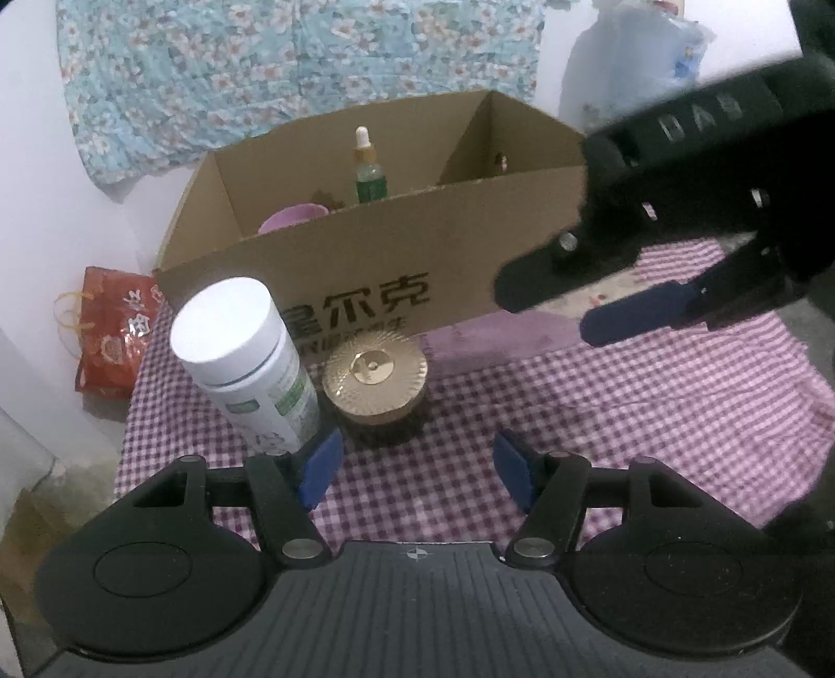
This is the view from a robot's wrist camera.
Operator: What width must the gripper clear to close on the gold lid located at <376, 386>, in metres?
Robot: Approximately 0.057 m.
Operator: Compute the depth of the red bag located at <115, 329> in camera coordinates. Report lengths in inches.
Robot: I'd estimate 23.4 in.
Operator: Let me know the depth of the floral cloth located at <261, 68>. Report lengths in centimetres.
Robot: Roughly 72.1 cm from the viewpoint.
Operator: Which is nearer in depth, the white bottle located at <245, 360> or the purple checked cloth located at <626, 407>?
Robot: The white bottle is in front.
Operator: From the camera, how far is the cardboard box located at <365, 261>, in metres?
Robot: It's roughly 0.224 m from the lens.
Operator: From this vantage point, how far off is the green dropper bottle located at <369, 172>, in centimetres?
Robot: It's 34.7 cm away.
